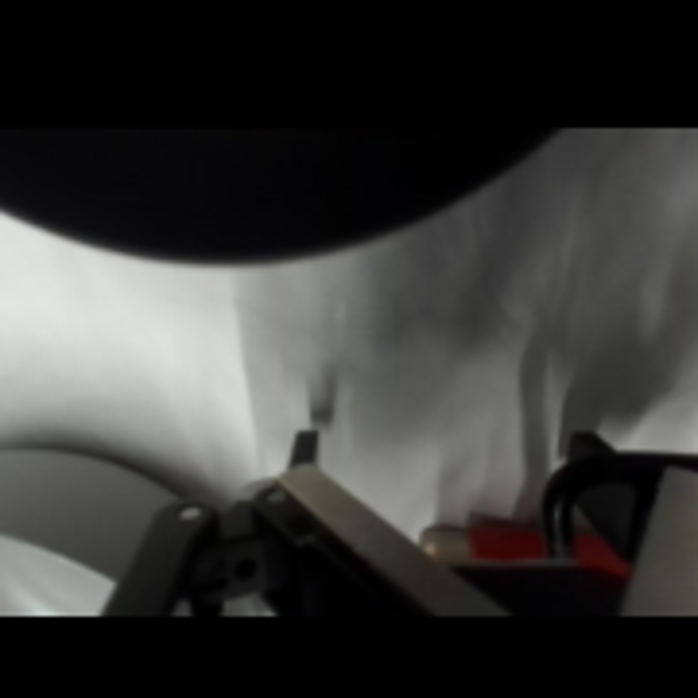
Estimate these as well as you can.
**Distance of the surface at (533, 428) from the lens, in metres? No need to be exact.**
About 0.17 m

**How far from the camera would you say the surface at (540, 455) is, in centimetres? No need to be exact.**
About 17 cm

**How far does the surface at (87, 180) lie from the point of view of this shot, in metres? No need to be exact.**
About 0.10 m

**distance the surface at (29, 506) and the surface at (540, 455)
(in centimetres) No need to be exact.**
About 17 cm

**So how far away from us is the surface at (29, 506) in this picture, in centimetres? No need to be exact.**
About 14 cm

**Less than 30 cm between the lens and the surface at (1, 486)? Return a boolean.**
True

